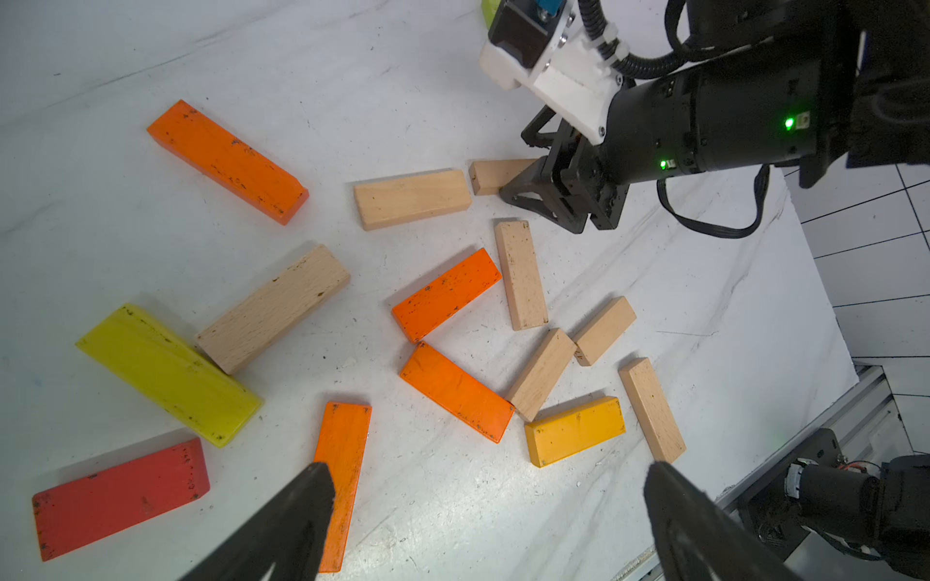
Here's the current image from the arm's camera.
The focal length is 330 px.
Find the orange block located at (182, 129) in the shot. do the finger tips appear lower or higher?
In the shot, the finger tips appear lower than the orange block located at (182, 129).
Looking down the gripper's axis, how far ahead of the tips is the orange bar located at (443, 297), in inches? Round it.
It's 6in.
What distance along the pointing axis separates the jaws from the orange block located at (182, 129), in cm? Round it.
The orange block located at (182, 129): 17cm.
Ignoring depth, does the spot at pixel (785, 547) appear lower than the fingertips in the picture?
Yep.
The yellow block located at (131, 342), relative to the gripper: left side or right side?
Left!
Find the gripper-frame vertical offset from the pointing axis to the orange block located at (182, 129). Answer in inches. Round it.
The gripper should go 3in up.
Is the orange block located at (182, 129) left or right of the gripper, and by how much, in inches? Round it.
7in to the left, roughly.
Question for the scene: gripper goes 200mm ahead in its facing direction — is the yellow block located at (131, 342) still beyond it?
Nope
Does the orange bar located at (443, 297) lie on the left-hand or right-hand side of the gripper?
That's left.
